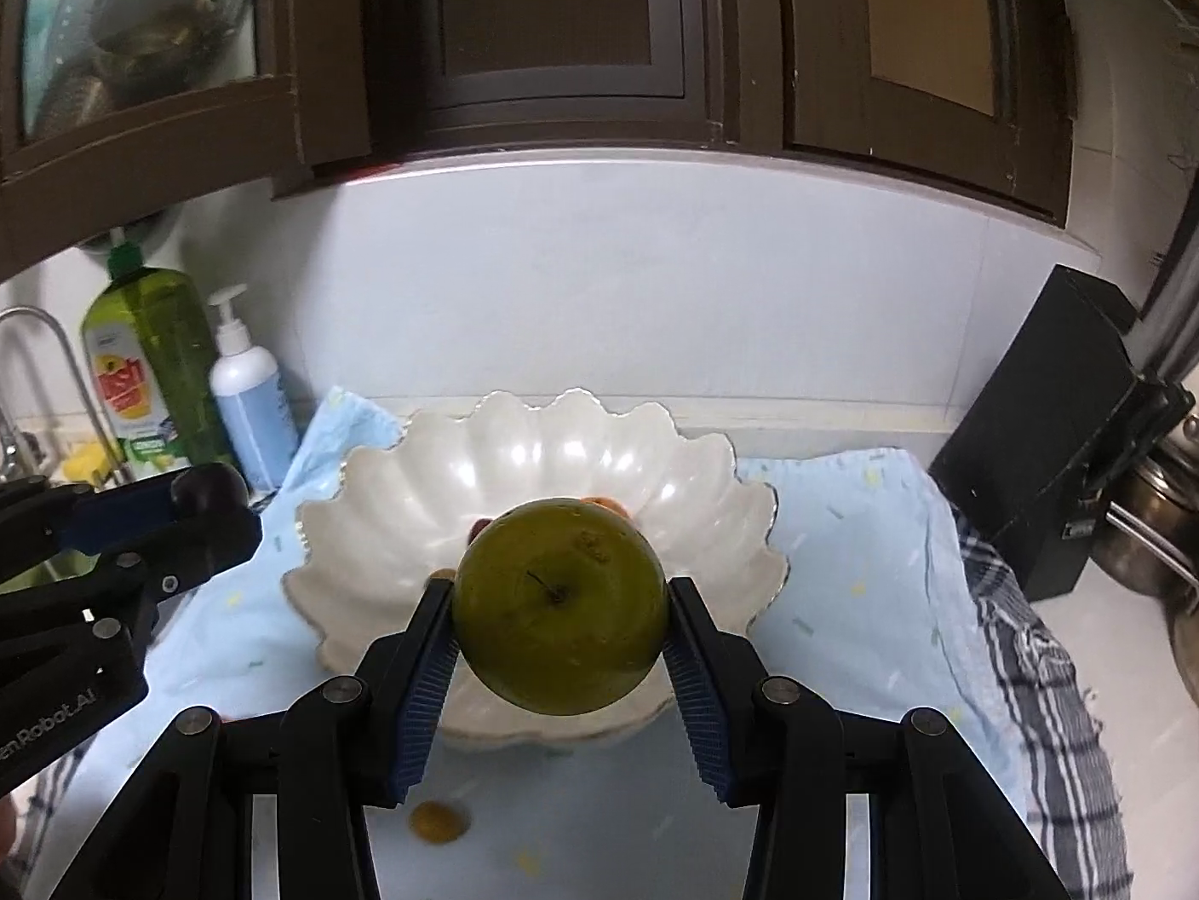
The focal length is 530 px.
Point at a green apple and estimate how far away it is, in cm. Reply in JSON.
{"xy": [559, 608], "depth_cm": 9.5}
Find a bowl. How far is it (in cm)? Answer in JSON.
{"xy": [383, 493], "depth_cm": 35.4}
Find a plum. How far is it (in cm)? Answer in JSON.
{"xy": [210, 493], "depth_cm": 13.3}
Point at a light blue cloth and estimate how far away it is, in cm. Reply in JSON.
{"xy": [851, 569], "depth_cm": 31.7}
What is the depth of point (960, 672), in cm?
23.3
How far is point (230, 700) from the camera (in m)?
0.243
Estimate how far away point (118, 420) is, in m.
0.326
